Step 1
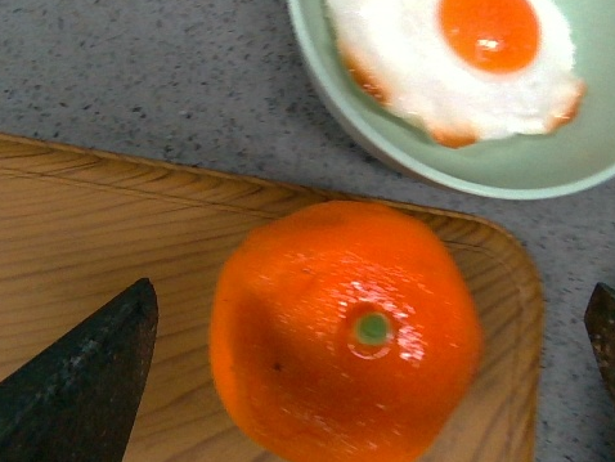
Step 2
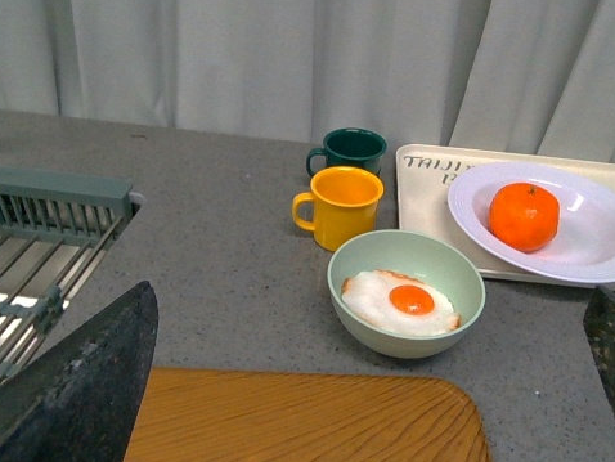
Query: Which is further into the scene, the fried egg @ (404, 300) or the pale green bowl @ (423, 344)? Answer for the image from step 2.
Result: the fried egg
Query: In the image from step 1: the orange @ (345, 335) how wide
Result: 6.6 centimeters
